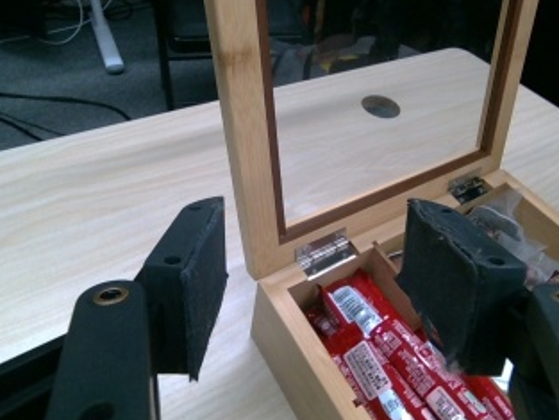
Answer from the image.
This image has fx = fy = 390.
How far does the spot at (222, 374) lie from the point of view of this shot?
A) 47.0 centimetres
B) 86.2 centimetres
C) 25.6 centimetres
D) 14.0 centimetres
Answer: C
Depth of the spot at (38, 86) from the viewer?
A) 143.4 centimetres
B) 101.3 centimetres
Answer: A
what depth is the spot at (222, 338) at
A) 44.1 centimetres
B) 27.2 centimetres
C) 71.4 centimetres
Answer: B
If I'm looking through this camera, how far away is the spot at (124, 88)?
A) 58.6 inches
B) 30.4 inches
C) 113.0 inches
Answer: A
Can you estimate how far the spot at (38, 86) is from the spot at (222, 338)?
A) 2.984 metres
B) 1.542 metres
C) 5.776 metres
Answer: B
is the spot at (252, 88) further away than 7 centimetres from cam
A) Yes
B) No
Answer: A
